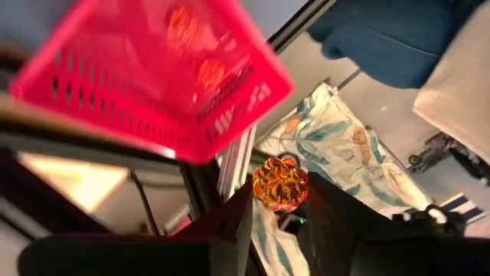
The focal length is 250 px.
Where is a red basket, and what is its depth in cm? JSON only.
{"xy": [153, 84], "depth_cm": 21.0}
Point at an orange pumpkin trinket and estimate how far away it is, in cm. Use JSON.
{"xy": [279, 184], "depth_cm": 9.7}
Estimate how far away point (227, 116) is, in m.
0.238
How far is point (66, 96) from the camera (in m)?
0.144
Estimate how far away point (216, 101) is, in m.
0.244
